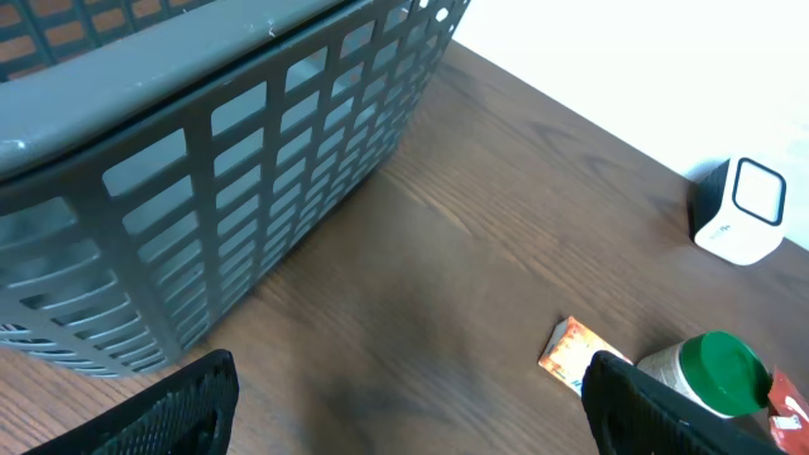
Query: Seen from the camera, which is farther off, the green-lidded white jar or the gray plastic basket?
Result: green-lidded white jar
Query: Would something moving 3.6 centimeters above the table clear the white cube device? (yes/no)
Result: No
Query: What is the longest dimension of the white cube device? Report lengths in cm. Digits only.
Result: 13.7
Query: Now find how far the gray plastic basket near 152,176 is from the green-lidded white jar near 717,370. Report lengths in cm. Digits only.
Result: 40.9
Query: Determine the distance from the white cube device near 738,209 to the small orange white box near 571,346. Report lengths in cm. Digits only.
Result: 32.6
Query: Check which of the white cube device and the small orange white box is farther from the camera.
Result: white cube device
